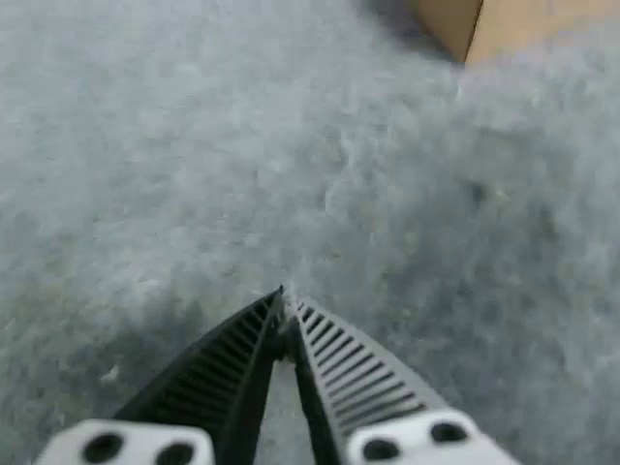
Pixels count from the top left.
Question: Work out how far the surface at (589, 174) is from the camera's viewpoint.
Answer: 20.3 cm

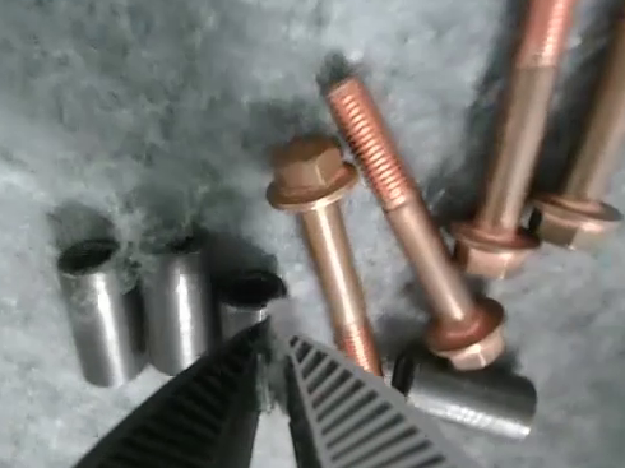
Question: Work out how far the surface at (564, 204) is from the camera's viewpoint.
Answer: 12.4 cm

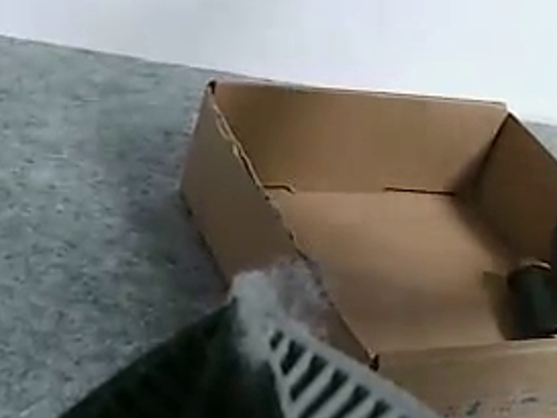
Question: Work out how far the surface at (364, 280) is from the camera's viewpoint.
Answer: 36.8 cm

